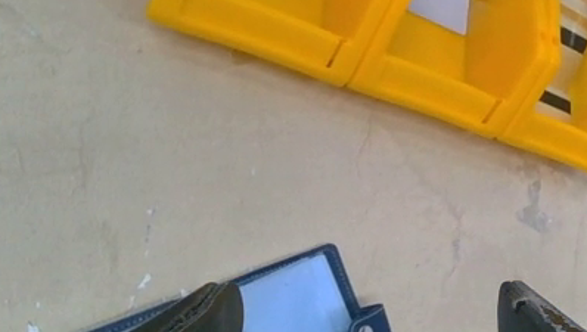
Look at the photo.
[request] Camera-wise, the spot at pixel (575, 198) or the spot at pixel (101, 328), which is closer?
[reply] the spot at pixel (101, 328)
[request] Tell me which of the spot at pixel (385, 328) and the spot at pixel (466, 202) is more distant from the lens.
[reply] the spot at pixel (466, 202)
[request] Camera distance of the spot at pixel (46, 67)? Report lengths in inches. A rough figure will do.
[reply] approx. 14 inches
